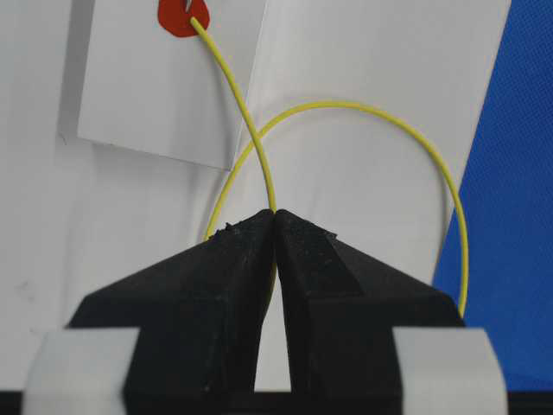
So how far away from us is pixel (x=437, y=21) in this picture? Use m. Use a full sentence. Measured from the camera, pixel (x=437, y=21) is 0.201 m away.
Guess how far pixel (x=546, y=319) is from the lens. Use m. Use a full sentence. Pixel (x=546, y=319) sits 0.234 m from the camera.
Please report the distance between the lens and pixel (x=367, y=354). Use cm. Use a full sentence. The range from the camera to pixel (x=367, y=354) is 6.7 cm.
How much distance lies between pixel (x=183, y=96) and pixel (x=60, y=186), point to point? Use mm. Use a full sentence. A string stretched from pixel (x=183, y=96) to pixel (x=60, y=186) would measure 62 mm.
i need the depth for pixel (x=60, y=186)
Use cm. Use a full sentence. In camera coordinates, pixel (x=60, y=186) has a depth of 20.6 cm.
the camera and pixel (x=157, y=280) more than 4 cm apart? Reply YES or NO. YES
